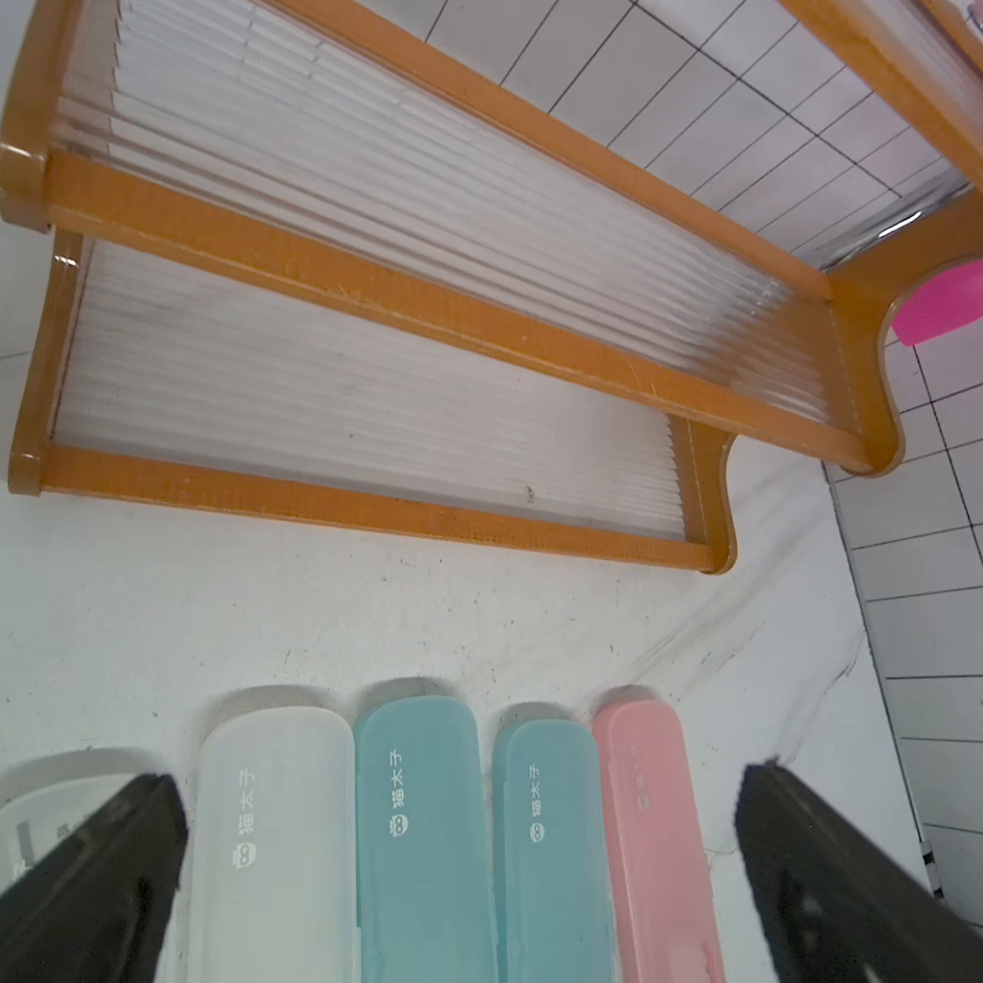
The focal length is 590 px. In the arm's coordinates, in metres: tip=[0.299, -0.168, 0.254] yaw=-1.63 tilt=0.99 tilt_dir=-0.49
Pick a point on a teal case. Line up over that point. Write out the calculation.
Teal case: pixel (423, 860)
Spot straight below the gripper: (170, 741)
Error right in the picture ≈ 0.137 m
Error up in the picture ≈ -0.057 m
Picture right, in the arm's axes = (cos(yaw), sin(yaw)) = (cos(-1.63), sin(-1.63)) = (-0.059, -0.998)
Picture up, in the arm's axes = (-sin(yaw), cos(yaw)) = (0.998, -0.059)
Move = error right · picture right + error up · picture up = 0.137 · (-0.059, -0.998) + (-0.057) · (0.998, -0.059) = (-0.065, -0.133) m
Goal = tip + move = (0.299, -0.168) + (-0.065, -0.133) = (0.234, -0.301) m
Distance to move = √((-0.065)² + (-0.133)²) = 0.148 m
Lined up before the move (within 0.02 m)? 0.148 ≥ 0.02, so no
